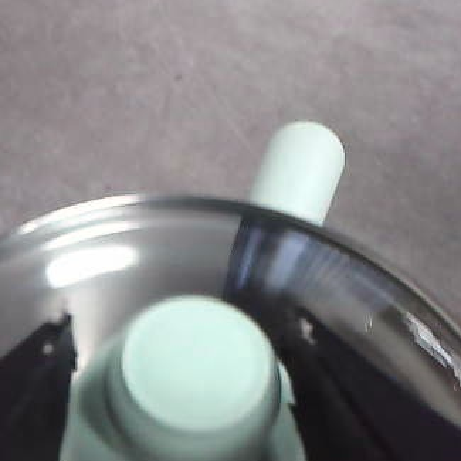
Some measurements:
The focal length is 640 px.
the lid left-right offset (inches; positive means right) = -0.9
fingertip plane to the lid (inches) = 2.1
